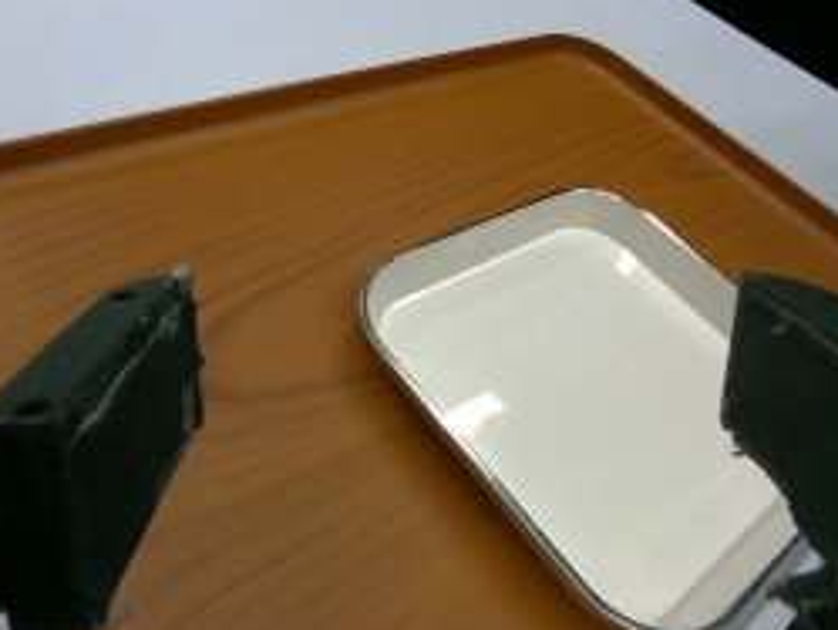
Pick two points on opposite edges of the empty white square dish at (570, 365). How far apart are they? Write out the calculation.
Actual size ≈ 15.6 cm
Opposite edges: (479, 226), (762, 577)
Size in pixels = √((762 - 479)² + (577 - 226)²) = 451 px
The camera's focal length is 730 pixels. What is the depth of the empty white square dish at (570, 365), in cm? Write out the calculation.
Distance = focal length · actual size / size in pixels = 730 · 15.6 / 451 = 25.3 cm
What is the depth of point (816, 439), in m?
0.071
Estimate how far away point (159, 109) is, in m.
0.325
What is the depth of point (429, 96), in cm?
38.0
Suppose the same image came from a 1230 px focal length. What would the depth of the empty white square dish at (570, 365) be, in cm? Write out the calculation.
Distance = focal length · actual size / size in pixels = 1230 · 15.6 / 451 = 42.5 cm
